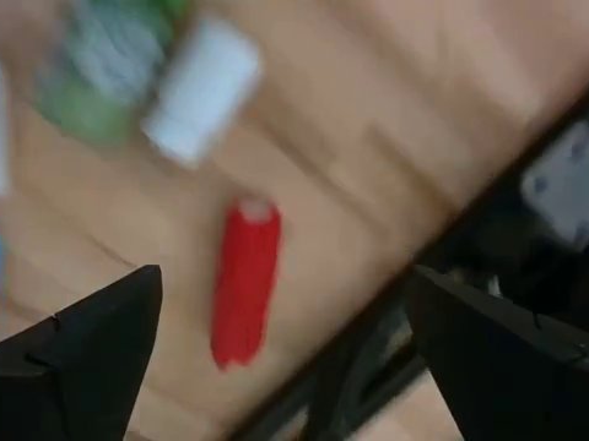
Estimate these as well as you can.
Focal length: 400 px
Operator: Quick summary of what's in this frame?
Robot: A blurry view past two dark gripper fingers of a light wooden surface with a long red object, a white item and a green-and-clear item near the top left, and a black frame-like structure on the right.
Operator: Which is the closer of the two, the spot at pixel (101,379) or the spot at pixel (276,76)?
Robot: The spot at pixel (101,379).
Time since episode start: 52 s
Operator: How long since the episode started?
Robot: 52 s
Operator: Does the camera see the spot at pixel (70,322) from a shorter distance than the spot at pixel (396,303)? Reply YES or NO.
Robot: YES.
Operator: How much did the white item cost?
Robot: Can't tell its price from a photo.
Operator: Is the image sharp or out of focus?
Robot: It's out of focus, with the objects on the surface looking soft and blurred.
